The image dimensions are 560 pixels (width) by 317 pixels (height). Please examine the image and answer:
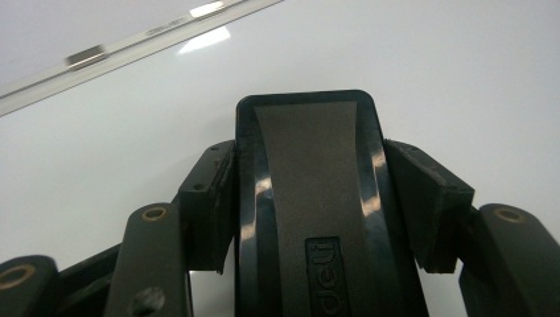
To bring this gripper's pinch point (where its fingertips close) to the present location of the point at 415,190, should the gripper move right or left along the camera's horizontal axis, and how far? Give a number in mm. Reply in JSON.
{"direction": "right", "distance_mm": 26}

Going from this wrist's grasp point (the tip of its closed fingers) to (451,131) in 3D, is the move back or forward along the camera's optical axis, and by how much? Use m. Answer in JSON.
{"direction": "forward", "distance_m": 0.024}

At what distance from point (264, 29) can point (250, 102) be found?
0.286ft

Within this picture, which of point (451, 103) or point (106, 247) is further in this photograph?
point (451, 103)

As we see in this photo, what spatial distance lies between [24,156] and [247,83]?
0.350ft

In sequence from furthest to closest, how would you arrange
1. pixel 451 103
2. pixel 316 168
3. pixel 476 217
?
pixel 451 103
pixel 316 168
pixel 476 217

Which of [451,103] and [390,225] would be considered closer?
[390,225]

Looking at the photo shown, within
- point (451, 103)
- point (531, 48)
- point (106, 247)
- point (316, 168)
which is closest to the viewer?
point (316, 168)

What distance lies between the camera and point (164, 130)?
0.135 m

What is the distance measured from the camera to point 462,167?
126mm

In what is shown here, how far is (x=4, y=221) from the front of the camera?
11.6 centimetres

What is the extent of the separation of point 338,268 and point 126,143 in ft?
0.362

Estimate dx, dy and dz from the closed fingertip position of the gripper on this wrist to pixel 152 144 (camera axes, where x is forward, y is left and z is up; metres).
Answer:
(0.020, 0.069, 0.008)

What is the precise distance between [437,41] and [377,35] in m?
0.036

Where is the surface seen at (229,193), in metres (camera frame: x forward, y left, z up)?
(0.082, 0.014, -0.010)

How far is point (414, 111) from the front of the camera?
0.462ft

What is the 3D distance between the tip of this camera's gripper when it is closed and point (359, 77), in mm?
68

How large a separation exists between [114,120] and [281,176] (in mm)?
98

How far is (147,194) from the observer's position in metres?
0.121

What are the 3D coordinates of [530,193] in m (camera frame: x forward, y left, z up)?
(0.121, -0.106, -0.015)

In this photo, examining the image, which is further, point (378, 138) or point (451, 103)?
point (451, 103)

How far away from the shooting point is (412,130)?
0.135 metres

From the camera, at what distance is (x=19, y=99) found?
0.136 m

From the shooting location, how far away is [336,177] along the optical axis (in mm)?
84

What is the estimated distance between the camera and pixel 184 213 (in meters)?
0.068

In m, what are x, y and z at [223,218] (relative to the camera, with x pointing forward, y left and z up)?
(0.076, 0.015, -0.016)
